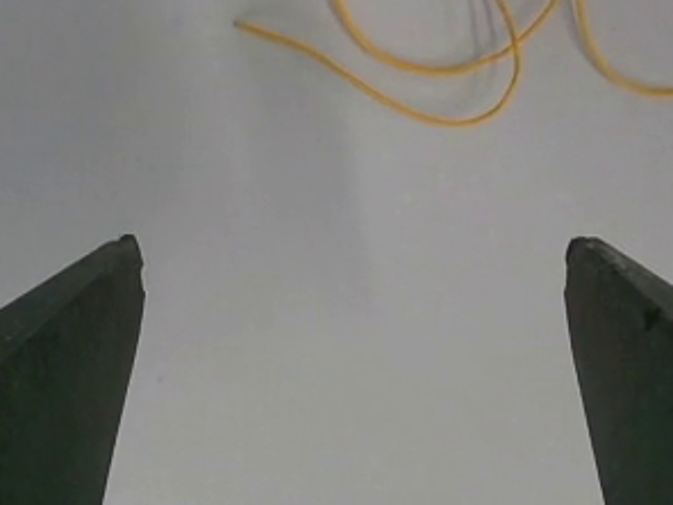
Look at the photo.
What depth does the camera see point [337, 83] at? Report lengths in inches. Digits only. 10.7
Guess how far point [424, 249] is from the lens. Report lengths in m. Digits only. 0.291
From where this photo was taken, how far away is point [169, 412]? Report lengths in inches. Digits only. 11.0
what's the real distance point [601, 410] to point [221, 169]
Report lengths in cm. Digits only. 16.3
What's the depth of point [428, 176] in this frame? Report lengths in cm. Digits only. 28.6
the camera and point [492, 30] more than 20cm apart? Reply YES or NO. YES
